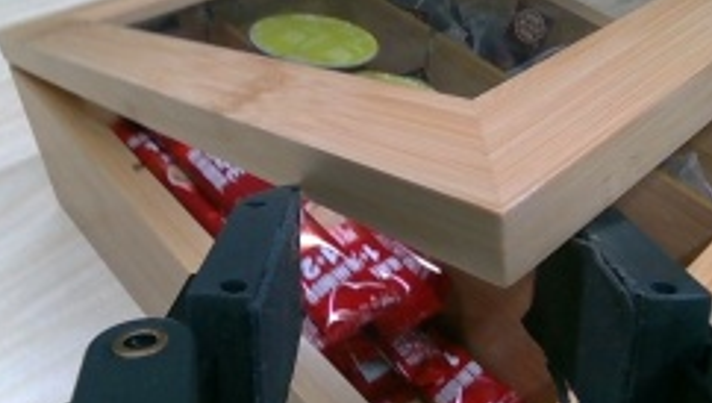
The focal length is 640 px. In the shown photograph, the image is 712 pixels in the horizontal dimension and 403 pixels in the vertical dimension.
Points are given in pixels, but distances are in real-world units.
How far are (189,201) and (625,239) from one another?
0.18 m

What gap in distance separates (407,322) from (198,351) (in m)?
0.14

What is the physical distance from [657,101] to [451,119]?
0.099ft

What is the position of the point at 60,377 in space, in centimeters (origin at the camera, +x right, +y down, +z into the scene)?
(-10.7, 6.4, 23.3)

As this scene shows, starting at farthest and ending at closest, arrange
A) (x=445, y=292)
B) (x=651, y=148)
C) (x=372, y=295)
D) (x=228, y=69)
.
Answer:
1. (x=445, y=292)
2. (x=372, y=295)
3. (x=228, y=69)
4. (x=651, y=148)

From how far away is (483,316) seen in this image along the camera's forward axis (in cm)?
21.4

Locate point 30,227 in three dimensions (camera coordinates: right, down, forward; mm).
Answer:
(-142, 12, 281)

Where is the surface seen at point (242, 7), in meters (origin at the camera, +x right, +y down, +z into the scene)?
(-0.049, -0.084, 0.278)

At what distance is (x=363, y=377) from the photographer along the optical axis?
20.3 centimetres

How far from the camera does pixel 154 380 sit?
0.209 feet

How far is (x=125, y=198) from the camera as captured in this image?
0.646ft

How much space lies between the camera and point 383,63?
254 mm

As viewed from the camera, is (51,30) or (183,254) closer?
(183,254)

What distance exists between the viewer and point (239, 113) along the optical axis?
0.430 ft

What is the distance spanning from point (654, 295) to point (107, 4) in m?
0.25

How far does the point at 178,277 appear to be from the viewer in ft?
0.62

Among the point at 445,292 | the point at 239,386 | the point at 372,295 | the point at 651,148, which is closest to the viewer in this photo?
the point at 239,386

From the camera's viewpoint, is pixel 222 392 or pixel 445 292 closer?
pixel 222 392

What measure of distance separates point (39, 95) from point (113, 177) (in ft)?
0.19

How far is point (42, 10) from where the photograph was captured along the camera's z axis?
406 mm

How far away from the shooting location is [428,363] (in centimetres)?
21.0

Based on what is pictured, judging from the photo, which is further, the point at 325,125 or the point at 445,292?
the point at 445,292

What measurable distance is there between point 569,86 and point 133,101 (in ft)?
0.40
